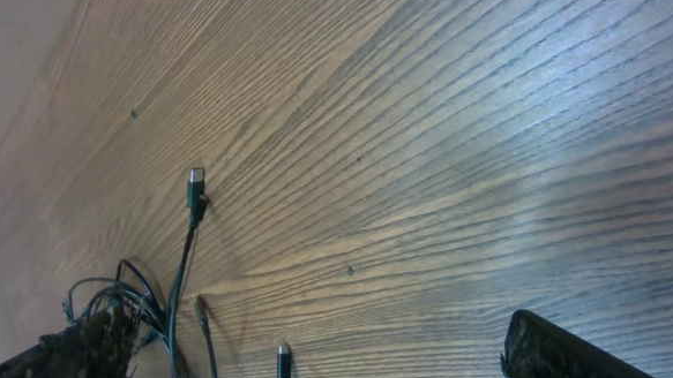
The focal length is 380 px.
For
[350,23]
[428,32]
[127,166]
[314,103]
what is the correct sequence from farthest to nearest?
[127,166] > [314,103] > [350,23] > [428,32]

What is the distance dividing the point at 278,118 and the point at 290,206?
0.07m

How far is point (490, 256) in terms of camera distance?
0.23m

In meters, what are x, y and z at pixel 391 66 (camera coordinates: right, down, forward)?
(0.035, -0.079, 0.241)

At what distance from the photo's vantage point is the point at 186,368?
1.393 ft

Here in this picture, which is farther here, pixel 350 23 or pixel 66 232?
pixel 66 232

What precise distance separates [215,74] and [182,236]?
173 mm

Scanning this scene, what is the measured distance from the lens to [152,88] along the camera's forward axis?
382 millimetres

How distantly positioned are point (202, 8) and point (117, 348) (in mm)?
320

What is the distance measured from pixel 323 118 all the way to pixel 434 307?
152 millimetres

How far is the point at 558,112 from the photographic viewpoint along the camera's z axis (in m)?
0.20

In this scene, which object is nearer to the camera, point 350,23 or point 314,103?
point 350,23

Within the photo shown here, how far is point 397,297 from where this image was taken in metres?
0.26

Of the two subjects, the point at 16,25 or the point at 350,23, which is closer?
the point at 350,23

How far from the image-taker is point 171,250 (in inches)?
15.99

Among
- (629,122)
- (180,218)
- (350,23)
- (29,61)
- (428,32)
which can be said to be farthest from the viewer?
(29,61)

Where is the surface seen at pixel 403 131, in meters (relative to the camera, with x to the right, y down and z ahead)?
(0.043, -0.037, 0.243)

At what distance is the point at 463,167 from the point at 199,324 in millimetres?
323

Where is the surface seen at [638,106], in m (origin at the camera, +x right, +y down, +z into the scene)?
(0.142, -0.039, 0.179)

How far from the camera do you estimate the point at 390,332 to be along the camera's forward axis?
270 millimetres

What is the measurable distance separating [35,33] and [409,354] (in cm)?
57.3

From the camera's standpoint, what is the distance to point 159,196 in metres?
0.40

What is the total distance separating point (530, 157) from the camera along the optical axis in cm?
20.6
